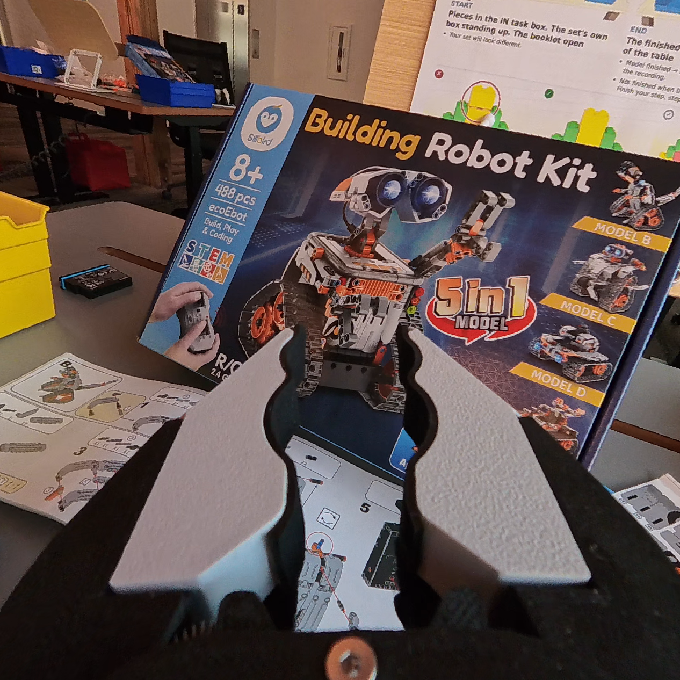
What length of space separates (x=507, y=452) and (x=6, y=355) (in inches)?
16.24

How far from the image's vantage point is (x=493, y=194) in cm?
26.3

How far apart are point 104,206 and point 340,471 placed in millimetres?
644

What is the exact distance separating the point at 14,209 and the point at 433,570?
1.490 ft

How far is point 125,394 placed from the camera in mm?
327

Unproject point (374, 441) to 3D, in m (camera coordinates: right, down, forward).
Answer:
(0.021, 0.062, 0.259)

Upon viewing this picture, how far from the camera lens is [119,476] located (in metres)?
0.08

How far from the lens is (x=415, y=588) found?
8.48 inches

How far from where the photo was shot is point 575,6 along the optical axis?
0.32 meters

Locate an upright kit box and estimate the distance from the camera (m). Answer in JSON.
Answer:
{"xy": [457, 239], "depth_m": 0.266}

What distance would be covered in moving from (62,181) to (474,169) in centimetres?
327.0

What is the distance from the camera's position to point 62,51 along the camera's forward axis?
7.319 feet

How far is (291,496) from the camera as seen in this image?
7.5 centimetres

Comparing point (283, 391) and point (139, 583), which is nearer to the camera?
point (139, 583)

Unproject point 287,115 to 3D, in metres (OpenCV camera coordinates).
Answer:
(-0.038, -0.165, 0.334)

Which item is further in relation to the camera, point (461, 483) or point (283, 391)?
point (283, 391)

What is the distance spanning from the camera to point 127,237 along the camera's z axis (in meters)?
0.62

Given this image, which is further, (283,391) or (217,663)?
(283,391)
